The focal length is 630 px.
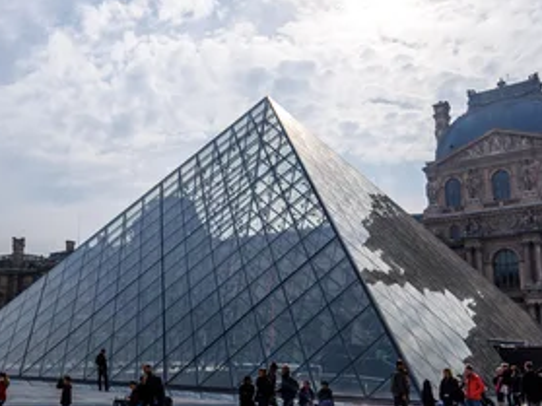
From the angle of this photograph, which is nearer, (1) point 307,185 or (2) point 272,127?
(1) point 307,185

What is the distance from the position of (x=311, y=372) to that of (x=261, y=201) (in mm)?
8236

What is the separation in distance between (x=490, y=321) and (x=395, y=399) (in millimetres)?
13011

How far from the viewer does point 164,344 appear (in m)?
18.0

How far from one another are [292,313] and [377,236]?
5.88 metres

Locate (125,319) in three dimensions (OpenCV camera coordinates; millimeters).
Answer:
(-4739, 3793, 19911)

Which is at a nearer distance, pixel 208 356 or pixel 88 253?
pixel 208 356

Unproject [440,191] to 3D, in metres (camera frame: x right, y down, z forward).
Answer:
(14.06, -0.85, 56.52)

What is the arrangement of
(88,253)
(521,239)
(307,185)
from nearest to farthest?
(307,185)
(88,253)
(521,239)

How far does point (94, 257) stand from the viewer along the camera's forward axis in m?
25.1

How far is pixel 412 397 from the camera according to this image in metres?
14.5

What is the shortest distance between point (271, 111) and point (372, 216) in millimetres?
6685

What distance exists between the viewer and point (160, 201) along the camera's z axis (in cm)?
2639

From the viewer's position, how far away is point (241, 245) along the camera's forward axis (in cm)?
2052

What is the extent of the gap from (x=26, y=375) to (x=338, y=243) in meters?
11.6

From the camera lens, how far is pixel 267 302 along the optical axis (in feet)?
58.1

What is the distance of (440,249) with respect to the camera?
30250 millimetres

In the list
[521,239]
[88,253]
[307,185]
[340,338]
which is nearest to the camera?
[340,338]

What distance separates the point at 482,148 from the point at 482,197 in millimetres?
3975

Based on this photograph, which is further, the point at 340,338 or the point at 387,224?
the point at 387,224

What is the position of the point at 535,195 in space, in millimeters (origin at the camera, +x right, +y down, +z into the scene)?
(20074, -439, 52459)

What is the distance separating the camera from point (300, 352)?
1589 centimetres

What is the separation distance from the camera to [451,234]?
54480 millimetres
